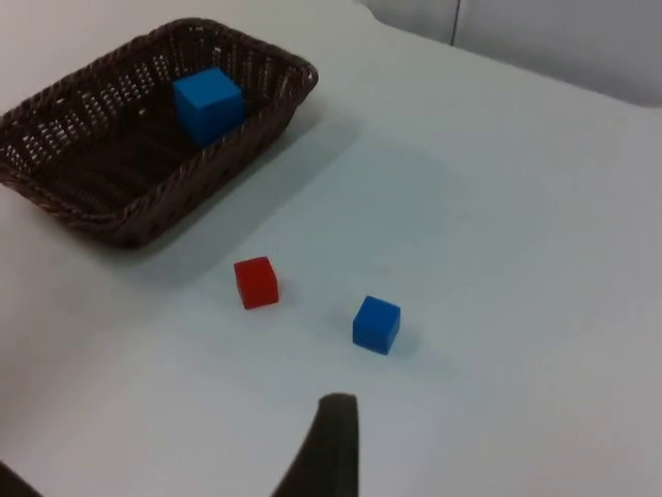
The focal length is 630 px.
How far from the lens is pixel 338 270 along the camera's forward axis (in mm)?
541

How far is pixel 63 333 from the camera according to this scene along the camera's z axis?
495 millimetres

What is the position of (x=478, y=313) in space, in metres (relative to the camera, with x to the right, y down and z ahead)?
(0.120, 0.038, 0.511)

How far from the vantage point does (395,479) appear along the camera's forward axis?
41.7 cm

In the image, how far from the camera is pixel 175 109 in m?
0.685

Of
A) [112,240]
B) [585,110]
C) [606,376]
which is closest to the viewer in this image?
[606,376]

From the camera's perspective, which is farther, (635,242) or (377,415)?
(635,242)

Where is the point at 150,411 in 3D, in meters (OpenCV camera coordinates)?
(-0.127, 0.103, 0.450)

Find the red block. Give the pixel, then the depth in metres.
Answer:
(256, 283), 0.493 metres

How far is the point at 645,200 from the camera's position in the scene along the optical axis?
60.2 cm

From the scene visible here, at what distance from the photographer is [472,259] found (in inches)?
21.64

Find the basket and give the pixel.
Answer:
(239,136)

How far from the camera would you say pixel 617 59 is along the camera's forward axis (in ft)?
2.333

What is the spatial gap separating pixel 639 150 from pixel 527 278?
229 millimetres

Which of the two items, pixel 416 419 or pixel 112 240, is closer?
pixel 416 419

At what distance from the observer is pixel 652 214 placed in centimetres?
58.9

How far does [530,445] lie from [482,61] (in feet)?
1.642

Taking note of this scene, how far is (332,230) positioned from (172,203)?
0.468ft

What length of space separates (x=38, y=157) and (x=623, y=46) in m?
0.620
